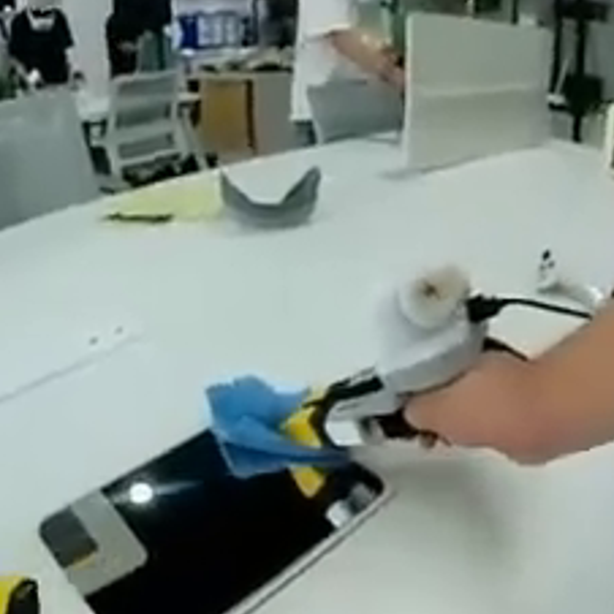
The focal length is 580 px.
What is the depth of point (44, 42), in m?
3.317
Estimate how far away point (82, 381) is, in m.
0.565
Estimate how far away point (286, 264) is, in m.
0.817
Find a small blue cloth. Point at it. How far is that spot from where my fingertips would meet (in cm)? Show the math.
Where the fingertips would meet: at (309, 557), depth ≈ 12.4 cm
Small blue cloth: at (251, 408), depth ≈ 47.9 cm
Forward = object depth - fingertip depth = 47.9 - 12.4 = 35.5 cm
Right of the fingertips ≈ -5.5 cm
Down from the fingertips ≈ 1.1 cm
Straight-line distance = sqrt(forward^2 + right^2 + down^2) = sqrt(35.5^2 + (-5.5)^2 + 1.1^2) = 35.9 cm
